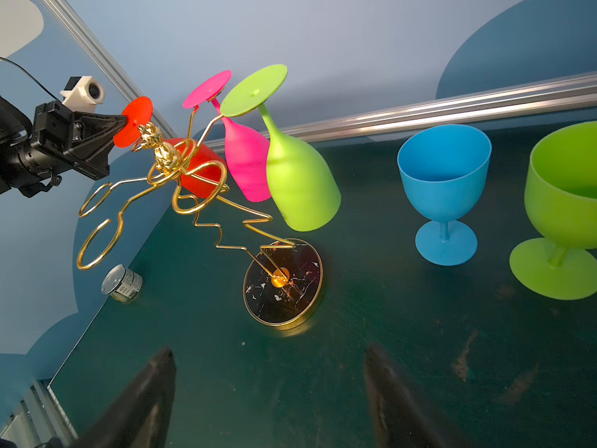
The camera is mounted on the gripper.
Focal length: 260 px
The real width of the small tin can is roughly 10 cm.
The small tin can has a depth from the camera of 64 cm.
